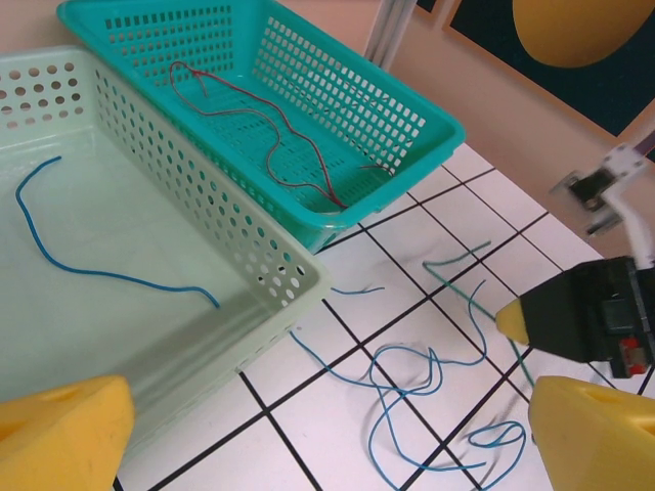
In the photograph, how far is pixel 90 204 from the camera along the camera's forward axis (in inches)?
14.30

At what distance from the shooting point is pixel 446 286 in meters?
0.426

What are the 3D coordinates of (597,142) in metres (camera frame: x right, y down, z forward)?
(0.376, -0.146, 0.554)

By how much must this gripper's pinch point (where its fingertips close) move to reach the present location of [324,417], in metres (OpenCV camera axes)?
(-0.002, 0.093, 0.209)

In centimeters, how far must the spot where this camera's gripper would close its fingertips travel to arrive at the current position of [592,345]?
23.0

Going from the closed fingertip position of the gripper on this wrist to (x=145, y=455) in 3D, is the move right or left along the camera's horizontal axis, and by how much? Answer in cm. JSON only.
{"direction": "left", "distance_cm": 11.6}

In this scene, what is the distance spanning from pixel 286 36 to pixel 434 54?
0.984 ft

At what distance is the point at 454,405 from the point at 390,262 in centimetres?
15.1

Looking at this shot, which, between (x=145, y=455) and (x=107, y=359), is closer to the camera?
(x=145, y=455)

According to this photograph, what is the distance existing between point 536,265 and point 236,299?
0.366 metres

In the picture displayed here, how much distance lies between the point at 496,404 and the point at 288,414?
18.6 centimetres

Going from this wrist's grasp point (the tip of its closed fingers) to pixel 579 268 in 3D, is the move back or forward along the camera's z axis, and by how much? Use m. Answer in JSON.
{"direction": "forward", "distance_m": 0.161}

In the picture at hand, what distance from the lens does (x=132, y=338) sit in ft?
0.979

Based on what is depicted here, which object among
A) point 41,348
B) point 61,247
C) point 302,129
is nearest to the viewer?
point 41,348

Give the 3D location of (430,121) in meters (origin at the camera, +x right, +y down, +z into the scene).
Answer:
(0.116, -0.141, 0.448)

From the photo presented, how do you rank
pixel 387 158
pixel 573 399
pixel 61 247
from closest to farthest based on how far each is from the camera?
pixel 573 399 → pixel 61 247 → pixel 387 158

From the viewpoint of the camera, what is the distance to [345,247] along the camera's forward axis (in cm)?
42.0

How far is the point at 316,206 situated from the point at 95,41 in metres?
0.252

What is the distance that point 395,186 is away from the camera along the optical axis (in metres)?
0.331

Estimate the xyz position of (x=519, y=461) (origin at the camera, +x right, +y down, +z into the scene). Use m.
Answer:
(0.156, 0.172, 0.322)

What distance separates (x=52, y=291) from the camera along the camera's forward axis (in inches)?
11.96

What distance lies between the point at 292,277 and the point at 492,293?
0.244 meters

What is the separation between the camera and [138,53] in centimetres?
44.4

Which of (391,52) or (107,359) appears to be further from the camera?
(391,52)

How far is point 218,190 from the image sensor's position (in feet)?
1.068

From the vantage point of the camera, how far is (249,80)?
0.562 meters

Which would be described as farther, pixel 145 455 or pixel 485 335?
pixel 485 335
